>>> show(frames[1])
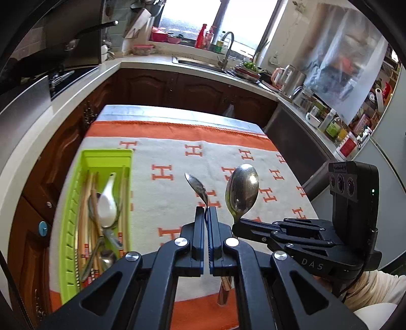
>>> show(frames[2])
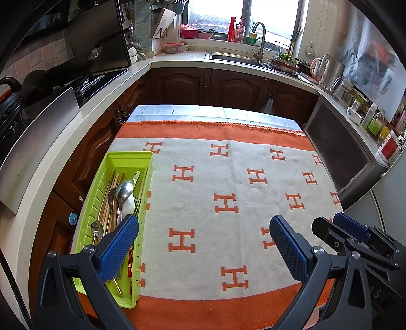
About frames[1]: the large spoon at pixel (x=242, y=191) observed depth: 6 in
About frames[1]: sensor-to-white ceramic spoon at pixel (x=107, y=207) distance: 9 in
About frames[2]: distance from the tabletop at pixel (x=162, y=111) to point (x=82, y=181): 14 in
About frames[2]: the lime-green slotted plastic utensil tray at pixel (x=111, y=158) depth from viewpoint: 13 in
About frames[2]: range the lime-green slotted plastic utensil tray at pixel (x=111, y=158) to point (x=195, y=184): 8 in
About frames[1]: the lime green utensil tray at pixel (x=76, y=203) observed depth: 8 in
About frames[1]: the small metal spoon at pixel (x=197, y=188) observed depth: 5 in
